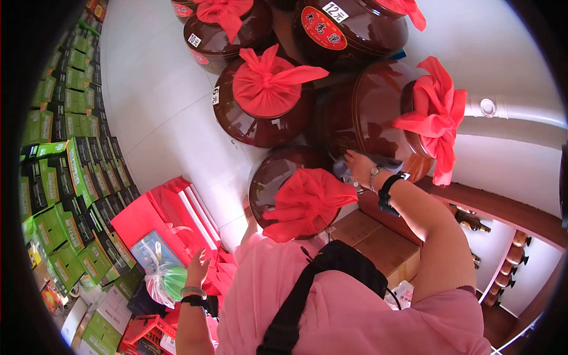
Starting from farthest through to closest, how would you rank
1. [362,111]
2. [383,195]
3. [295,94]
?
[362,111]
[295,94]
[383,195]

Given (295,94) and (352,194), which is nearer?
(295,94)

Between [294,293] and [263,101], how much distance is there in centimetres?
56.0

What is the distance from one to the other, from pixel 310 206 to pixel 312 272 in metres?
0.222

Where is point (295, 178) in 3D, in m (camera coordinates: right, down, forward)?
(-0.005, -0.026, 0.605)

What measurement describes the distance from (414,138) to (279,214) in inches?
18.77

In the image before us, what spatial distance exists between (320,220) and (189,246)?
2.067 feet

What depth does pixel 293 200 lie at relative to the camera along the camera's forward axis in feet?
1.993

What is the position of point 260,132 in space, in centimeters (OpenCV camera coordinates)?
(-16.8, -23.9, 78.2)

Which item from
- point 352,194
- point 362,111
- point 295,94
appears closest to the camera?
point 295,94

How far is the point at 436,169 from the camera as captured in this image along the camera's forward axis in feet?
1.279

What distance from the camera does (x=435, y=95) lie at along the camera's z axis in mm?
324

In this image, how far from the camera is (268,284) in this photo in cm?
31.9

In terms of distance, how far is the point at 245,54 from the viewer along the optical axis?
0.472 meters

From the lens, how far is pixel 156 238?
633 mm

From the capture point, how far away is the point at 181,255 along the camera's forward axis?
701 mm

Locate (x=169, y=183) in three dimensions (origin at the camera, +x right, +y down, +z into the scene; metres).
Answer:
(-0.702, -0.015, 0.821)

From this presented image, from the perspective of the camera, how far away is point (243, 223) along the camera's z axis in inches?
46.42

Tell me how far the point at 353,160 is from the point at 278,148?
38.2 centimetres

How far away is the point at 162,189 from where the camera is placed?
2.341ft

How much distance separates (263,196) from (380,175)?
0.568 m

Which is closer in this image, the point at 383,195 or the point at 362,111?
the point at 383,195
